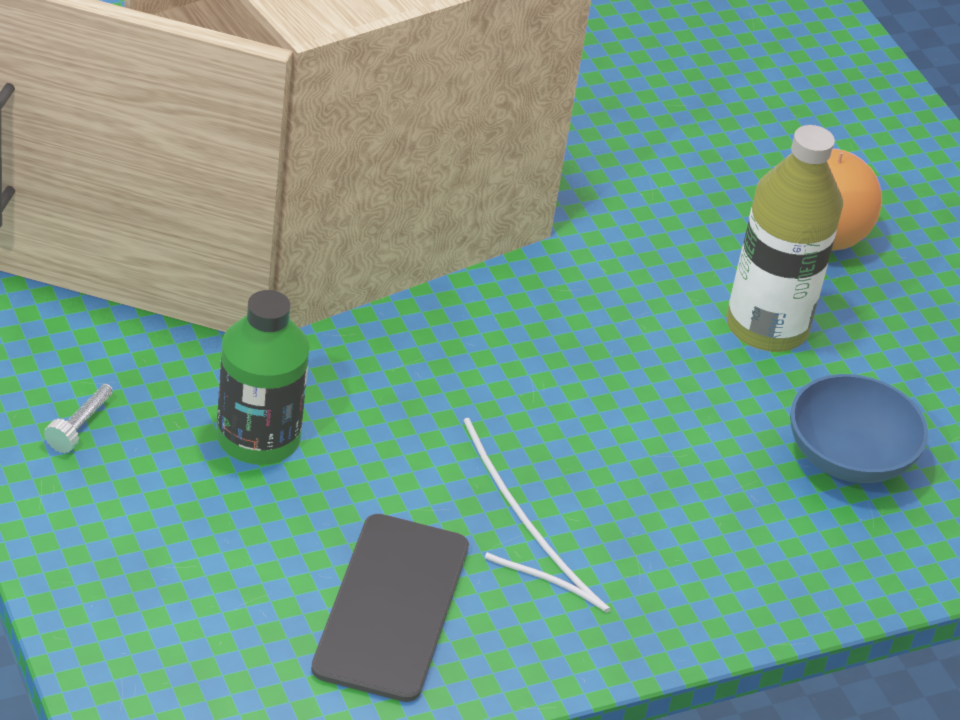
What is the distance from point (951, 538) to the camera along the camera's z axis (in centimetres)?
201.8

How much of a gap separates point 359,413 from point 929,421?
44.0 centimetres

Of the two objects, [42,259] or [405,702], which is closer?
[405,702]

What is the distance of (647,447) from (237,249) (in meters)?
0.34

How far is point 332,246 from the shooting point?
206.4cm

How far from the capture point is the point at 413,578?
1.92 meters

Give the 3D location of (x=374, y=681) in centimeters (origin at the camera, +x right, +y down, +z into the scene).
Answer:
(-7.1, 21.6, 184.7)

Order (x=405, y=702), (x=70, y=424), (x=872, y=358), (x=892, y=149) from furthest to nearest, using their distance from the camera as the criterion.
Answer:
(x=892, y=149) > (x=872, y=358) > (x=70, y=424) > (x=405, y=702)

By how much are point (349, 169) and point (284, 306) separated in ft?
0.47

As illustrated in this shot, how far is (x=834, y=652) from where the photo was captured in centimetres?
193.0

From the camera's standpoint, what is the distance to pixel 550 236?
7.266ft

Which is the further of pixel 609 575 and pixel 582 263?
pixel 582 263

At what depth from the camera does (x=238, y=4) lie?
2162 millimetres

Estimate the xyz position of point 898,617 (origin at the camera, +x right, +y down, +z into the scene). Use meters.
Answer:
(0.298, 0.183, 1.955)

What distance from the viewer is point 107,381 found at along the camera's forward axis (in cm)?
203.8

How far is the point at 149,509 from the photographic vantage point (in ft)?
6.39

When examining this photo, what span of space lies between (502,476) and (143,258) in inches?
12.50
